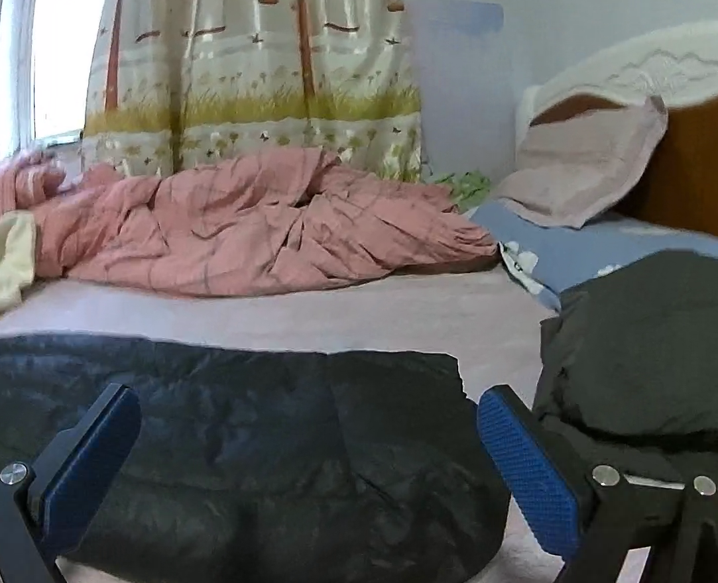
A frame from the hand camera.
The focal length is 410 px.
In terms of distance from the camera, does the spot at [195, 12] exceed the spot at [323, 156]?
yes
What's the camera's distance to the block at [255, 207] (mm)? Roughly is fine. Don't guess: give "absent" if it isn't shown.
absent
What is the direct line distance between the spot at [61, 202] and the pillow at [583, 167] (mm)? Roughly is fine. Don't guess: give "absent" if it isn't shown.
1164
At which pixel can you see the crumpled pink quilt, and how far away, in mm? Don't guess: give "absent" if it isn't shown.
[232, 227], 715 mm
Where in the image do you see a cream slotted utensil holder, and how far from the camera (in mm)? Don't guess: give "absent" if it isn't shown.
absent
